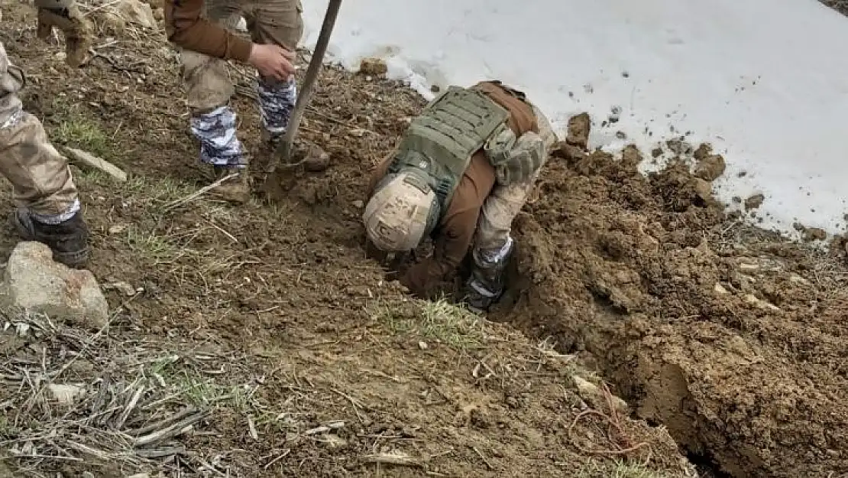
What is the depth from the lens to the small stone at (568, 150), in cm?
500.4
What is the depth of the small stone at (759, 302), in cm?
420.9
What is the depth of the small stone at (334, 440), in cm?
272.5
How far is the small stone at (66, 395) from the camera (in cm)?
257.8
